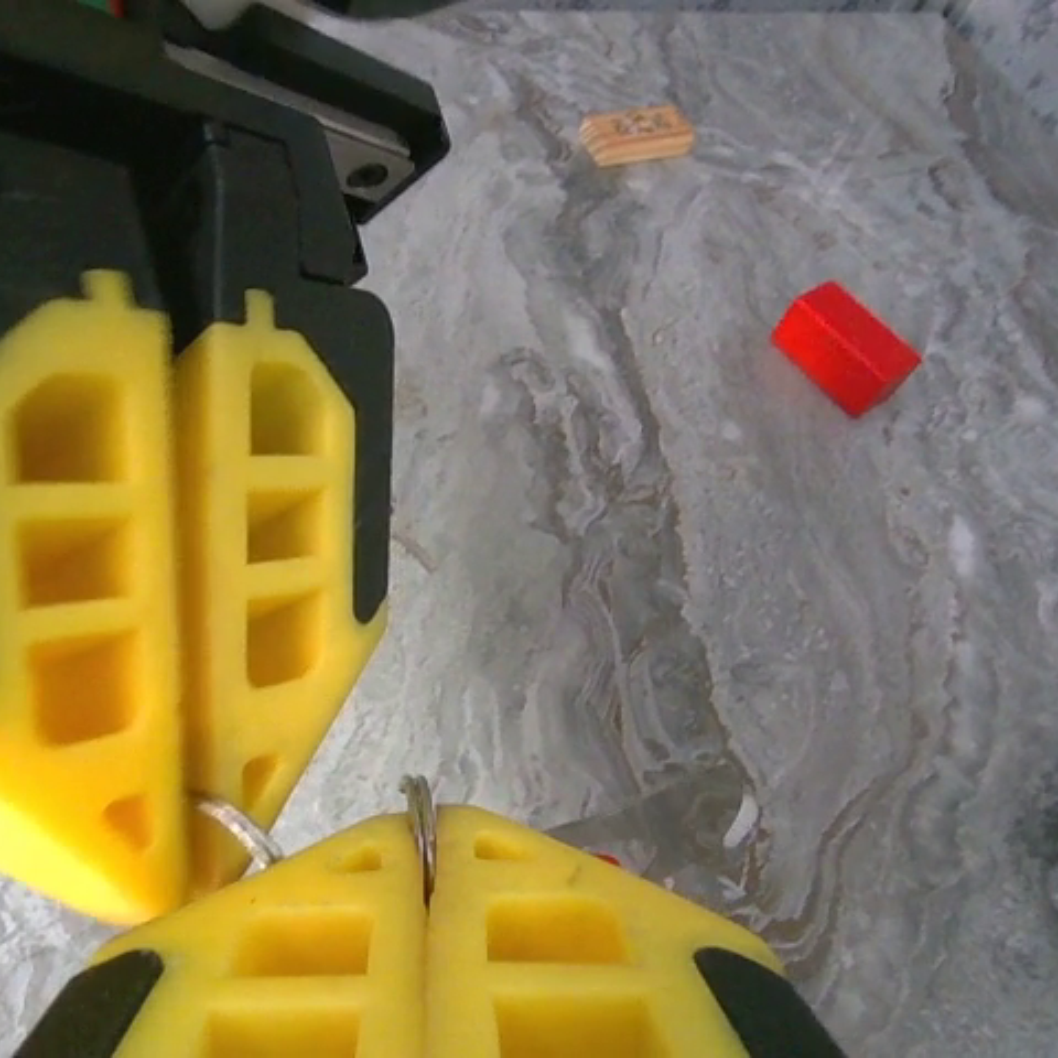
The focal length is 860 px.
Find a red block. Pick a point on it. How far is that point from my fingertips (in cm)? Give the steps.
Where the fingertips would meet: at (427, 855), depth ≈ 9.3 cm
Red block: at (827, 331), depth ≈ 40.9 cm
Forward = object depth − fingertip depth = 40.9 − 9.3 = 31.6 cm
Right of the fingertips ≈ 19.5 cm
Down from the fingertips ≈ -13.0 cm
Total distance = √(forward² + right² + down²) = √(31.6² + 19.5² + (-13.0)²) = 39.3 cm
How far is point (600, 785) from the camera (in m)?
0.311
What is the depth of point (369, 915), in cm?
7.0
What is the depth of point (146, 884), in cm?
8.3
